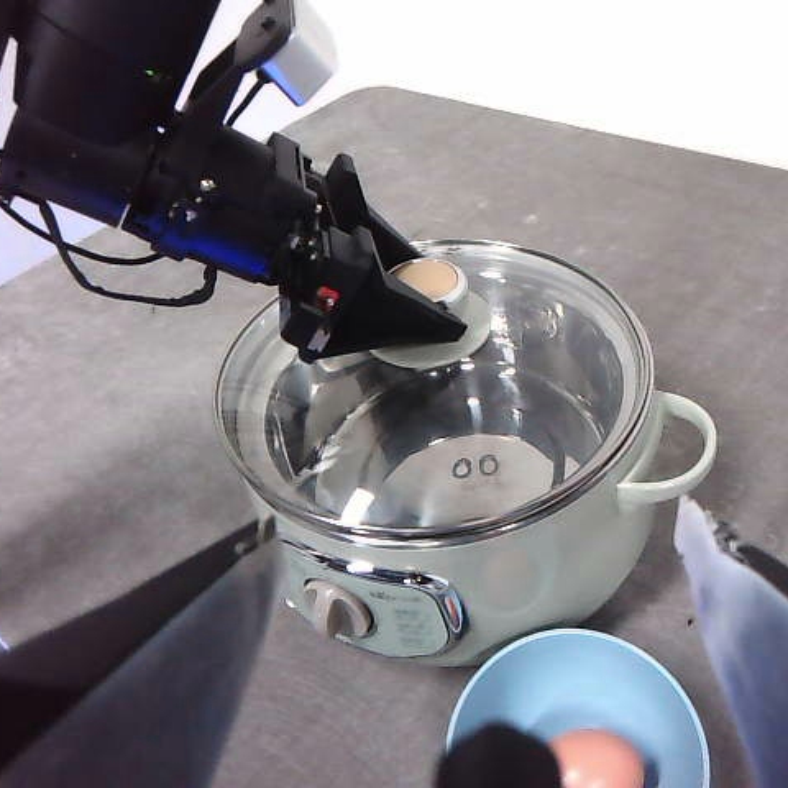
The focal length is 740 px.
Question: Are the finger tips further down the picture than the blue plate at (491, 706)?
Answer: no

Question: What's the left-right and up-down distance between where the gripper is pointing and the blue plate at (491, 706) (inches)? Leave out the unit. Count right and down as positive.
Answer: [+0.1, +8.6]

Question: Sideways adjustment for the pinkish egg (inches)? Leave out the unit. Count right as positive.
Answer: +2.1

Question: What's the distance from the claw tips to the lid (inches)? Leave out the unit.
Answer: 14.9

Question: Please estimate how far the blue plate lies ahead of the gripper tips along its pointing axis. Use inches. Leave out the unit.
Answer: 7.2

